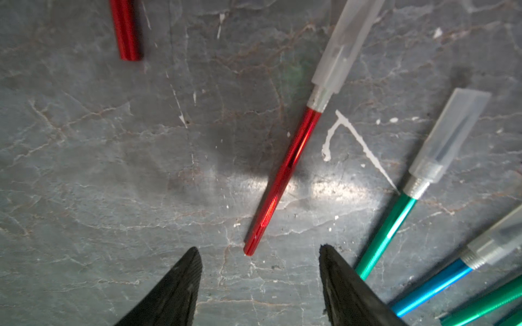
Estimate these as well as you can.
To reach the red knife at pixel (282, 180), the hand has to go right.
Aligning the fingers with the red knife at pixel (282, 180), as seen in the wrist camera, takes a vertical move of 3.4 centimeters up.
